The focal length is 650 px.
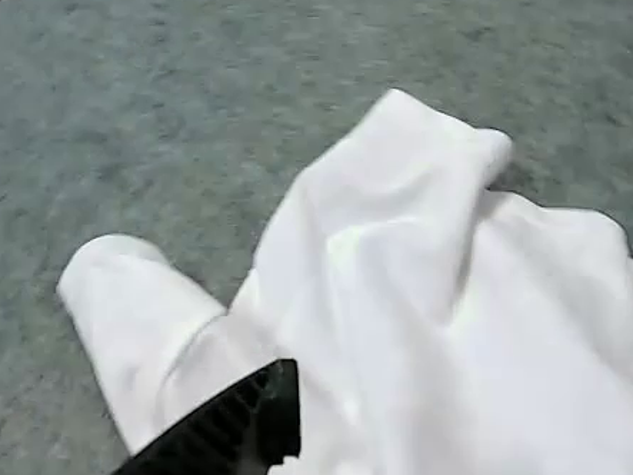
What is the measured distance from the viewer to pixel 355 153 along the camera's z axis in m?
0.342

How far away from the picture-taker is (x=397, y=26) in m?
0.406

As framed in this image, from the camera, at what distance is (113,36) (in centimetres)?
43.2

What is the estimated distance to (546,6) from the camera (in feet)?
1.305

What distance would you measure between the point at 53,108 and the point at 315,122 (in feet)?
0.540

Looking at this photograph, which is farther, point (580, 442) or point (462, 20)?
point (462, 20)

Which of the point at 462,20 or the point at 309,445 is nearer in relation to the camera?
the point at 309,445

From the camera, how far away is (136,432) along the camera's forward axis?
0.935ft

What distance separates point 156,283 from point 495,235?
0.539 feet

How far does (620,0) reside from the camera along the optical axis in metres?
0.392

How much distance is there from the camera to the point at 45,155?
15.36 inches

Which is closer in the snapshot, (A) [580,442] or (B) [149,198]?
(A) [580,442]

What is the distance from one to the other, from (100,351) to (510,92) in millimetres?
258

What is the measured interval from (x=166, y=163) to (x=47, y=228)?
0.074m

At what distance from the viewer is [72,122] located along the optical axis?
0.400 meters

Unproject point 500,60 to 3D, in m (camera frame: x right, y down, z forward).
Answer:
(0.107, -0.102, 0.382)

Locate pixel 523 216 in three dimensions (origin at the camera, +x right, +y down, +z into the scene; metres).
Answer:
(0.099, -0.010, 0.311)

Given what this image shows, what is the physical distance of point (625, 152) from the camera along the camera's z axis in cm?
33.8

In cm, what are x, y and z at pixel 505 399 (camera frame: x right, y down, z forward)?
(8.0, 6.8, 27.1)

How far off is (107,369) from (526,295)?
195 mm

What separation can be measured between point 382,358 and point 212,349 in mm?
77
